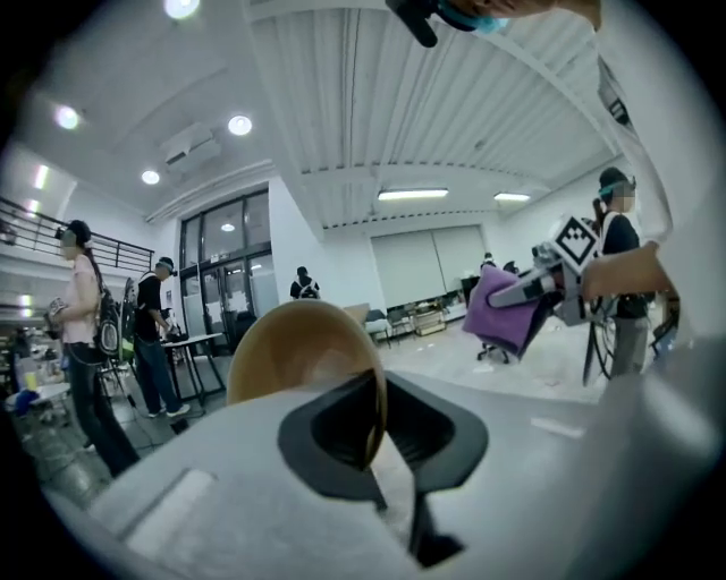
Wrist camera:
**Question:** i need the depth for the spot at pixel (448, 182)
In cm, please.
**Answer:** The spot at pixel (448, 182) sits about 287.7 centimetres away.

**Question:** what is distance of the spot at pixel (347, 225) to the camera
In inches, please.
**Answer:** I'd estimate 161.8 inches.

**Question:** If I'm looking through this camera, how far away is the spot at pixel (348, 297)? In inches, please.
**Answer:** 156.4 inches.

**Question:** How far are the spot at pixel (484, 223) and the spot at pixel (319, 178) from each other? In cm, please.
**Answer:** About 498.0 centimetres.

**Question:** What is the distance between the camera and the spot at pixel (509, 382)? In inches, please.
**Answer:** The depth is 51.8 inches.

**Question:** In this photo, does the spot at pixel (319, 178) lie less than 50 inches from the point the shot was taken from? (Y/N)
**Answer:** N

